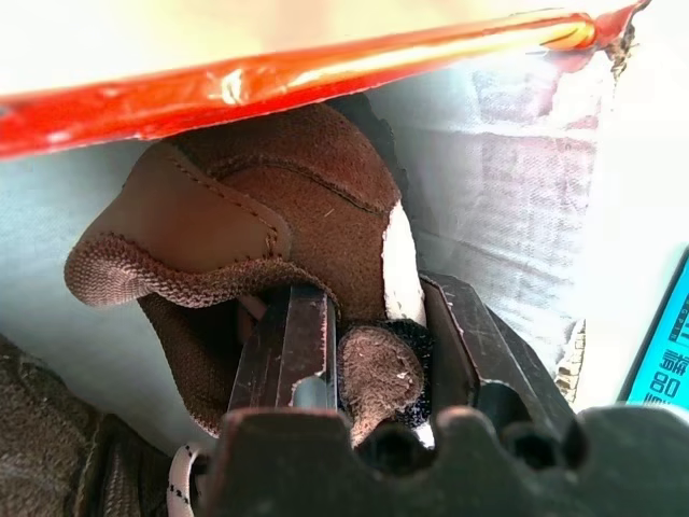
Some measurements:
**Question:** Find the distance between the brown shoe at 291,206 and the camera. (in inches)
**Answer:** 3.3

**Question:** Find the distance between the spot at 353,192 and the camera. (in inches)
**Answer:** 3.4

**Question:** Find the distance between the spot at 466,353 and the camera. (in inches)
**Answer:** 2.7

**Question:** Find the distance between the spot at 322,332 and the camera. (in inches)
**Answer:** 2.8

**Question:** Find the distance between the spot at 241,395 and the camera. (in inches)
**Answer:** 2.5

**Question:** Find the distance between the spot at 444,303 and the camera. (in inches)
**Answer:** 3.2

